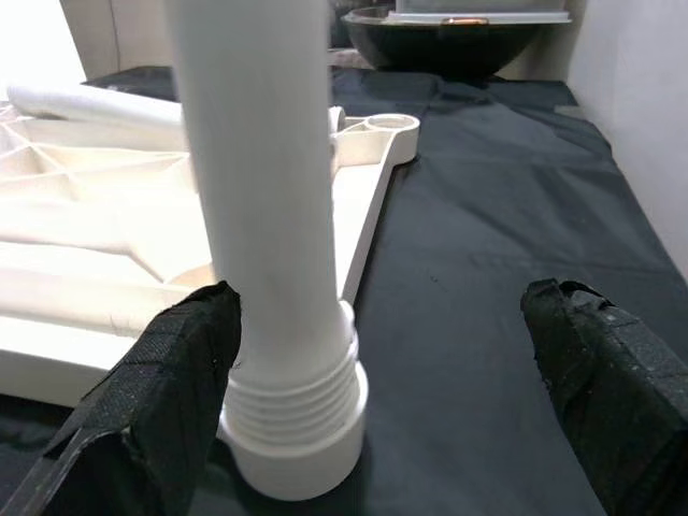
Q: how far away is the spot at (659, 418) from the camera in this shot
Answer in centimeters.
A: About 6.1 cm.
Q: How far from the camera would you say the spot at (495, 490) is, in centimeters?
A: Looks like 16.0 cm.
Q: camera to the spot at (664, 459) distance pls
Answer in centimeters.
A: I'd say 6.2 cm.
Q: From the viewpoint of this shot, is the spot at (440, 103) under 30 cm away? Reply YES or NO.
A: NO.
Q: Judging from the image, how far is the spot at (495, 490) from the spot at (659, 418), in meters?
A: That's roughly 0.118 m.
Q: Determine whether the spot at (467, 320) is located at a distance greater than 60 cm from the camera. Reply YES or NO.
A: NO.
